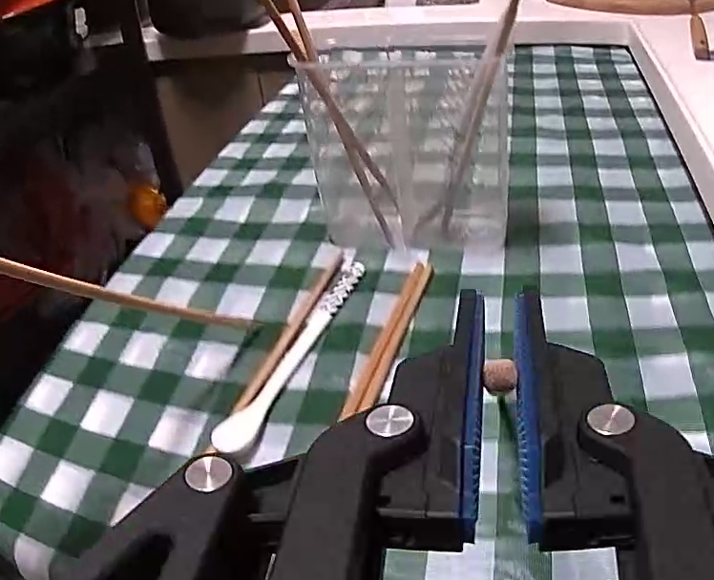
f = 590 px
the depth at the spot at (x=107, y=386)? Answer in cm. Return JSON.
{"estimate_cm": 37.9}
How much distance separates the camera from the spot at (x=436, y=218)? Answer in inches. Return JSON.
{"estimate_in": 16.9}
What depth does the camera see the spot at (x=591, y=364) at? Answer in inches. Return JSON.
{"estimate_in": 3.7}
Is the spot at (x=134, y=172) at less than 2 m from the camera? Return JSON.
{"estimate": true}
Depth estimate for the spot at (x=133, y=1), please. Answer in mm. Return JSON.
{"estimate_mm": 855}
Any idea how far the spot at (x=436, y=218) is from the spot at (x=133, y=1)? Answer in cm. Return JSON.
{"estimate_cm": 74.4}
